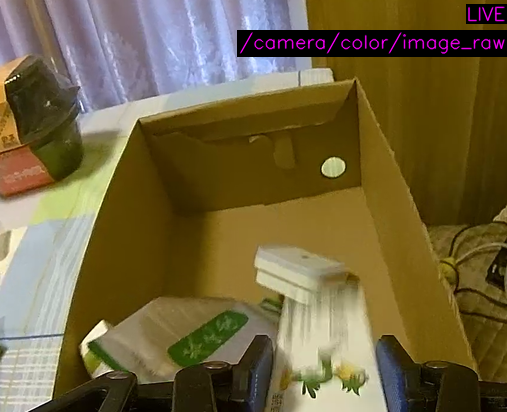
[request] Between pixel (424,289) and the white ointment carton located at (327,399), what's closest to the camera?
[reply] The white ointment carton located at (327,399)
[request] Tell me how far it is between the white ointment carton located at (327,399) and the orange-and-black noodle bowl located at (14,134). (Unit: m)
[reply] 0.544 meters
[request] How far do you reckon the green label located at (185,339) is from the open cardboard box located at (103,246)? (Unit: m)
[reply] 0.106 meters
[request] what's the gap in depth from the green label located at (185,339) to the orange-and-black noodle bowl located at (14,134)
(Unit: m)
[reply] 0.275 meters
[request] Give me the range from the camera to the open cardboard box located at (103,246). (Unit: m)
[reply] 0.303 meters
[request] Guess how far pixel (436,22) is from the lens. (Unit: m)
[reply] 0.637 meters
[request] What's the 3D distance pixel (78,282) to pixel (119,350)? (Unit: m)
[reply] 0.059 meters
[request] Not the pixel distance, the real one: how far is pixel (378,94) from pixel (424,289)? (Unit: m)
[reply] 0.563 meters
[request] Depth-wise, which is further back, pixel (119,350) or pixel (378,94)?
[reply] Pixel (378,94)
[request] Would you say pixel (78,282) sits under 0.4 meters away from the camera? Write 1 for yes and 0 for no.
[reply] 1
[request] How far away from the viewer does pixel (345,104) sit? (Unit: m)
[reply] 0.393 meters
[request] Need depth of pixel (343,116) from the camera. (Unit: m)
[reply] 0.402 meters
